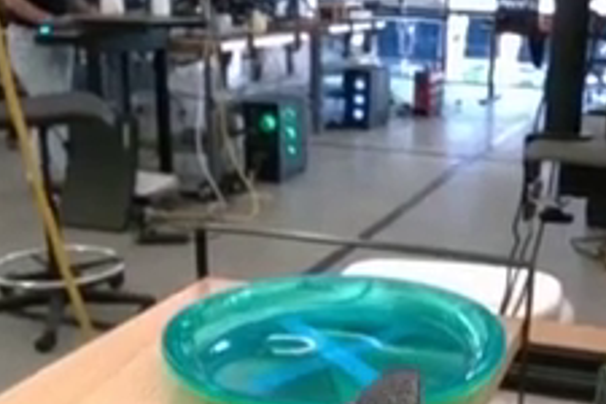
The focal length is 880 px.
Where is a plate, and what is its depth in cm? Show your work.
Position in the image: (284, 343)
Edge pixels: (165, 350), (505, 350)
Apparent size = 505 − 165 = 340 px
Real size ≈ 15.0 cm
Depth = focal length × real size / apparent size = 880 × 15.0 / 340 = 38.8 cm
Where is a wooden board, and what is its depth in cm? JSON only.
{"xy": [111, 381], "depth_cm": 39.1}
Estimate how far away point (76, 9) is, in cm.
387.2
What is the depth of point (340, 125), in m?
5.739
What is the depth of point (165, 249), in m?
3.711
